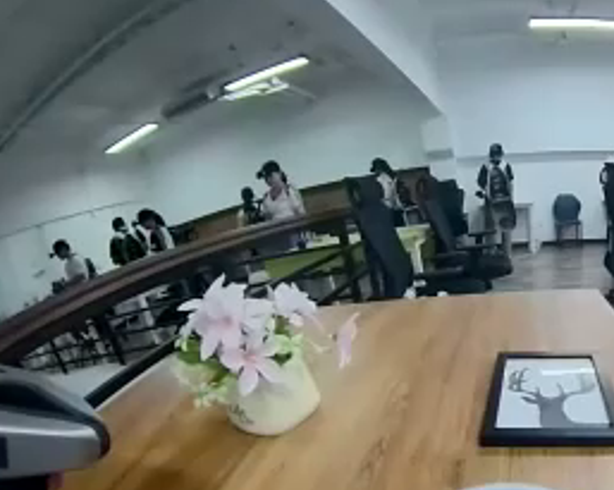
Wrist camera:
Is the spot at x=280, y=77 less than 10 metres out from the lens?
yes

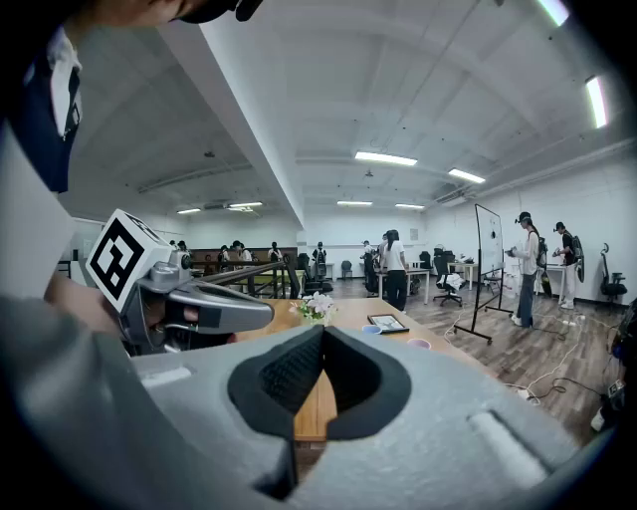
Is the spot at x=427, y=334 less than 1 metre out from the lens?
yes

